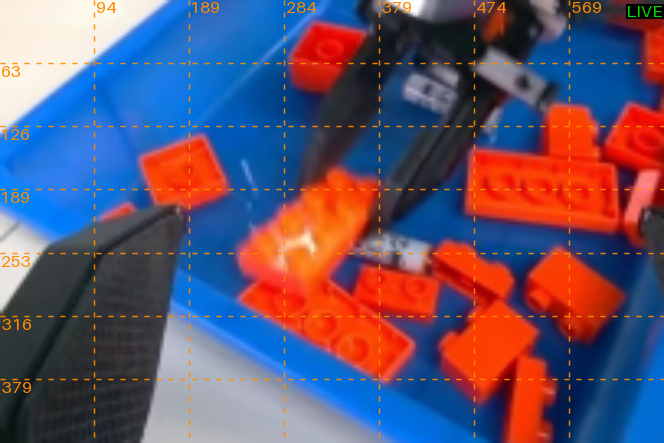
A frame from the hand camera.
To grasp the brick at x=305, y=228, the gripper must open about 0.03 m.
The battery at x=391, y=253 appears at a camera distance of 0.25 m.
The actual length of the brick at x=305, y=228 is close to 0.05 m.
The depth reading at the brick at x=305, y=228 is 0.24 m.
